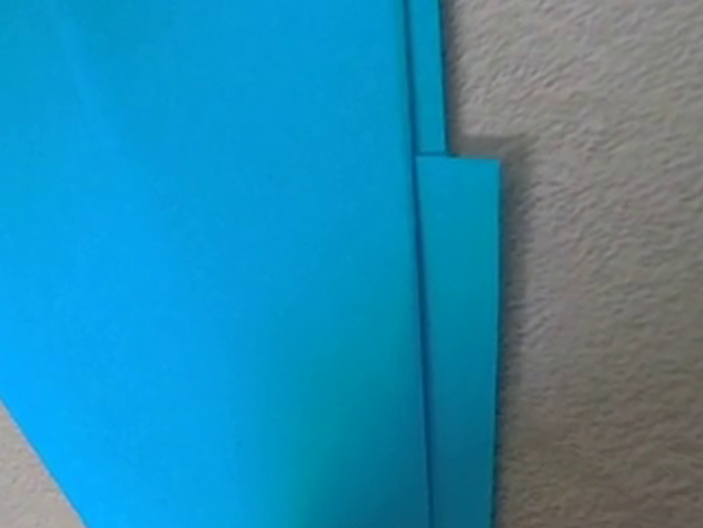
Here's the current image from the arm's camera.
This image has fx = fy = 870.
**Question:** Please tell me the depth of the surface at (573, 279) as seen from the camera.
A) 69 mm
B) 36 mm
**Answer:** A

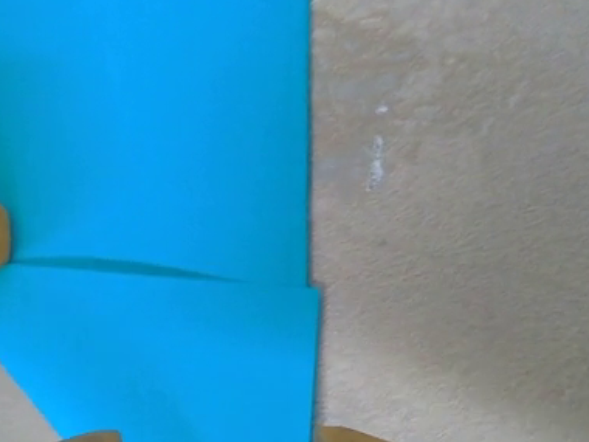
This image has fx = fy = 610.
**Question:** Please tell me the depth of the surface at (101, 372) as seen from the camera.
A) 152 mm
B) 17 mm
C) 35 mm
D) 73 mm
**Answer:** A

